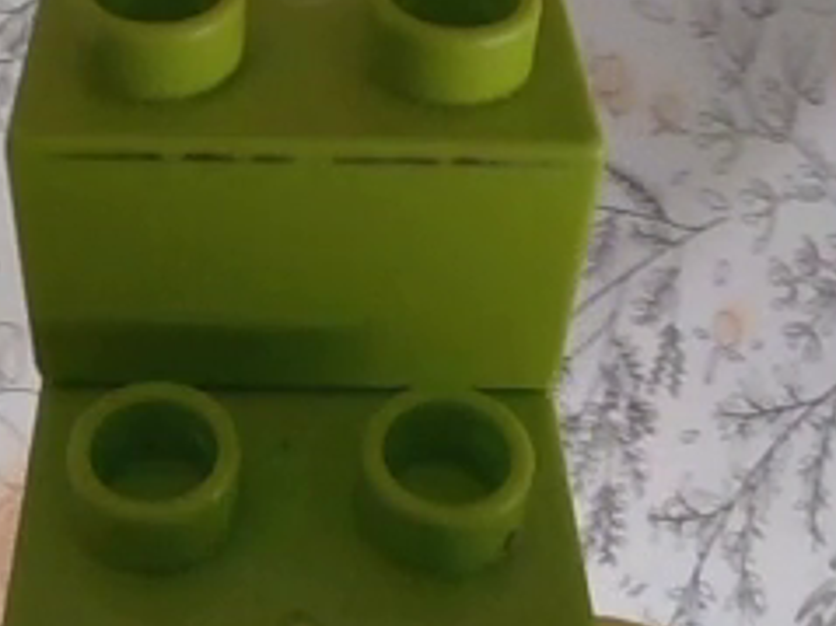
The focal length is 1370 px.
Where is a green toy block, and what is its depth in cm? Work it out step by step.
Pixel: (309, 138)
Edge pixels: (19, 100), (593, 108)
Size in the image = sqrt((593 - 19)^2 + (108 - 100)^2) = 574 px
True size: about 3.1 cm
Depth = focal length * true size / size in the image = 1370 * 3.1 / 574 = 7.4 cm
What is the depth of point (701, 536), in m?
0.316
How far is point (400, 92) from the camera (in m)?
0.075
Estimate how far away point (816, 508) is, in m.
0.340
